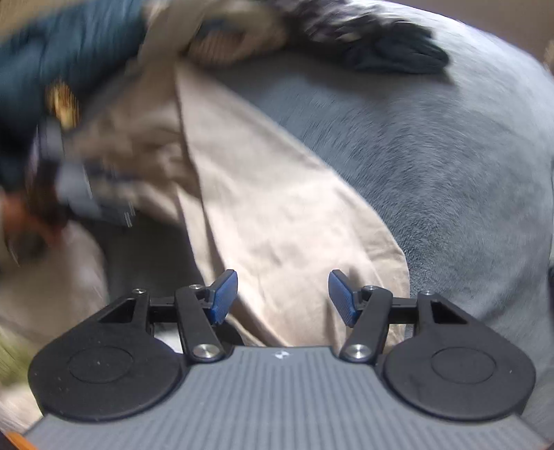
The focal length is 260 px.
### If you stretched a string from the spot at column 473, row 386 straight to the spot at column 371, row 68, how long would it be (inches)?
Just about 19.8 in.

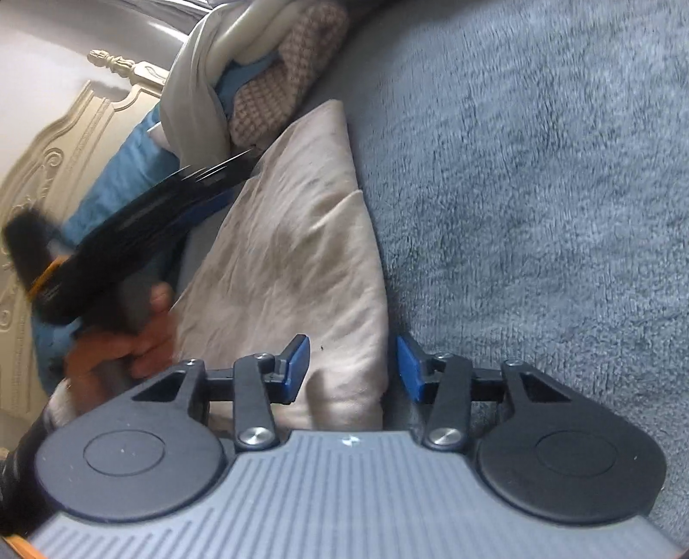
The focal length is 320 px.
### If you stretched a string from the spot at column 597, row 209 straight to the spot at column 88, row 321, how long would it be (inches)?
Just about 10.7 in.

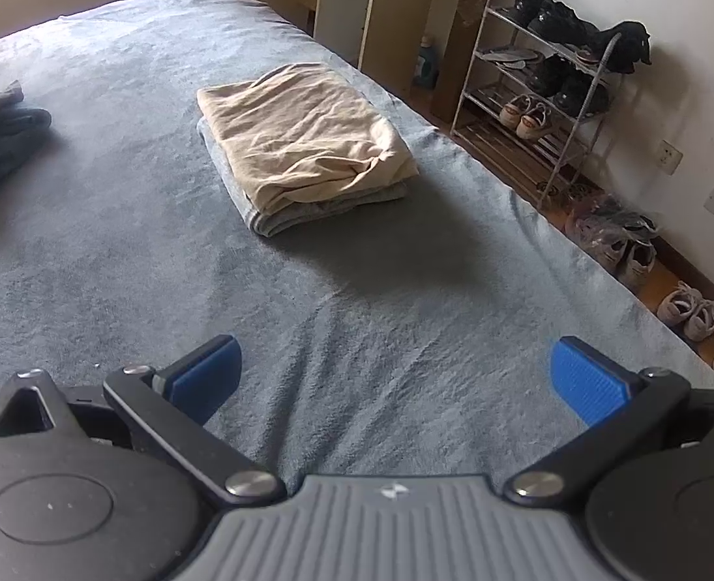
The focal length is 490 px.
### If you stretched a string from the spot at column 104, row 215 straight to the spot at column 263, row 160, how long would it be (inches)?
Just about 8.6 in.

